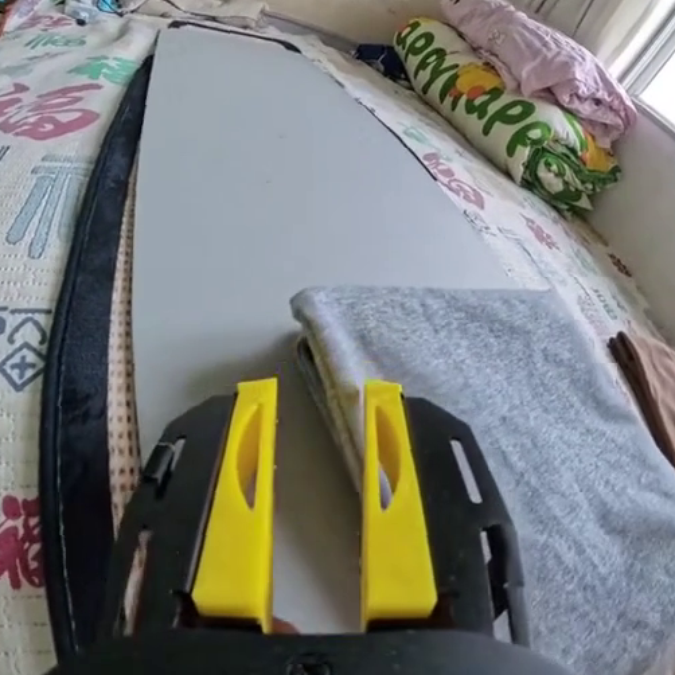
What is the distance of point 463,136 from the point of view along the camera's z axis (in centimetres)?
156.3

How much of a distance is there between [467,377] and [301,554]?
20.1 cm

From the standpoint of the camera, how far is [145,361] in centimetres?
26.3

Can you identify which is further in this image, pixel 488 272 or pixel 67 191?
pixel 488 272

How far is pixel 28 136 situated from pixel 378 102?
115.0cm

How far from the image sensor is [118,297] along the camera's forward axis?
11.50 inches

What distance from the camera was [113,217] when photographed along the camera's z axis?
13.69 inches

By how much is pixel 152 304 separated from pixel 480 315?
308 millimetres

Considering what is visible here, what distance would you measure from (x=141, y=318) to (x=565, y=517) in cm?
39.4

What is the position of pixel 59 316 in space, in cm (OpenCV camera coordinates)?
(-22.7, -2.2, 26.1)

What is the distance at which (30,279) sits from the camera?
276 mm

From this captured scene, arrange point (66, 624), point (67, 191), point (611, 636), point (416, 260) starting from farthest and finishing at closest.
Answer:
point (416, 260) > point (67, 191) > point (611, 636) > point (66, 624)

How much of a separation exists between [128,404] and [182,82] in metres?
0.728

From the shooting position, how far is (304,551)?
22.4 centimetres

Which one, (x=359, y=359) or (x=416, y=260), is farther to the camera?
(x=416, y=260)

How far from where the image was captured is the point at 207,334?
30.1 centimetres

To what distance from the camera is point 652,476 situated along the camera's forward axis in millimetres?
330

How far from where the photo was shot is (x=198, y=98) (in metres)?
0.615

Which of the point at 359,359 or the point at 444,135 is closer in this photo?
the point at 359,359

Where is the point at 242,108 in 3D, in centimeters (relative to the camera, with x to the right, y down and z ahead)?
(-17.6, -44.5, 64.7)

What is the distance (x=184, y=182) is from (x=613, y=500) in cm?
58.7

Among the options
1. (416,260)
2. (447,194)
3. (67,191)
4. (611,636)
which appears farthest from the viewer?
(447,194)

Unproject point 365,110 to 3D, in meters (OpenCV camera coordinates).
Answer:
(0.082, -0.639, 0.969)
